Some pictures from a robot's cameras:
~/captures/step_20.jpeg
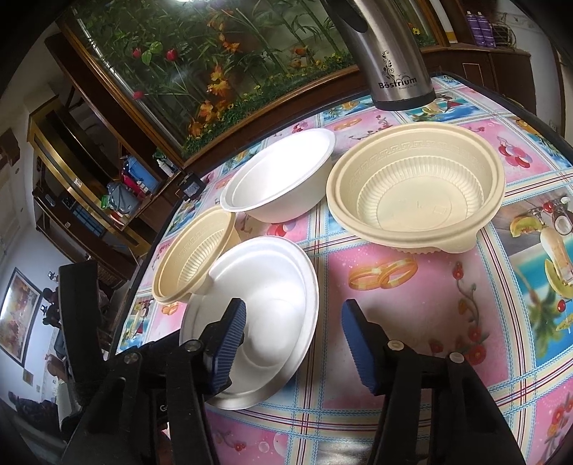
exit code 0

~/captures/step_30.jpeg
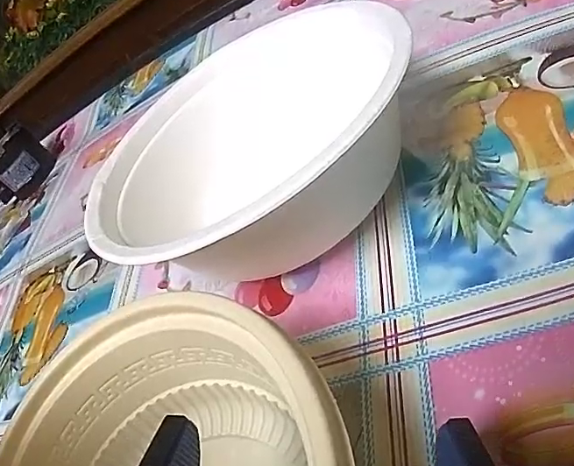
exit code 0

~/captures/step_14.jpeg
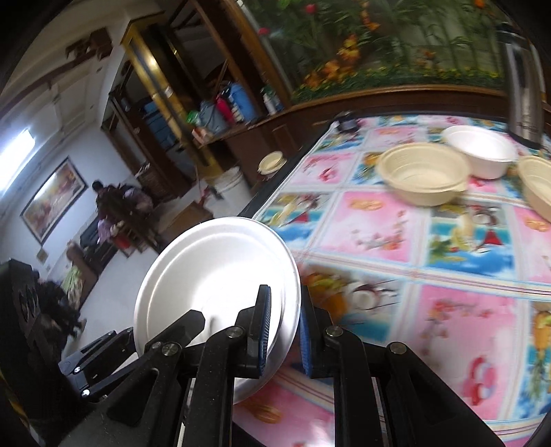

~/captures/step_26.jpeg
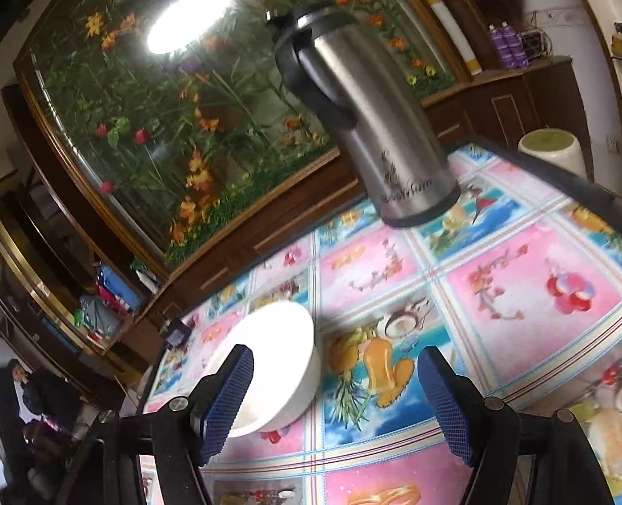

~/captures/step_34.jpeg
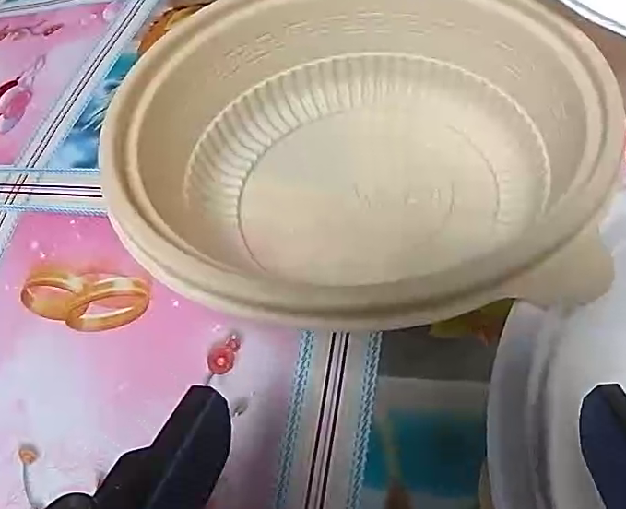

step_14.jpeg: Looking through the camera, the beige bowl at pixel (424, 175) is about 28.8 centimeters away.
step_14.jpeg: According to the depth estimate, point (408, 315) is 16.9 centimeters from the camera.
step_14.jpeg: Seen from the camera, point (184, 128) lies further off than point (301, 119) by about 53.2 centimeters.
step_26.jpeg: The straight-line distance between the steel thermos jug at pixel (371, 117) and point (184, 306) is 149.5 centimeters.
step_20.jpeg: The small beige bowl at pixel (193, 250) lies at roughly 30.2 centimeters from the camera.
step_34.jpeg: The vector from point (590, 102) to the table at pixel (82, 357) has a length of 17.0 centimeters.
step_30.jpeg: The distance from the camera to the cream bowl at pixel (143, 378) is 17.8 centimeters.
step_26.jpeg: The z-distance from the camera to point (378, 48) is 24.0 centimeters.
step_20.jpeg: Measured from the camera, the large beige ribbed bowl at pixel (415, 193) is 17.9 centimeters away.
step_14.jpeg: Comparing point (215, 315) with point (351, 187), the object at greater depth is point (351, 187).
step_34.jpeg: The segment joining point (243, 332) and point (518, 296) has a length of 8.7 centimeters.
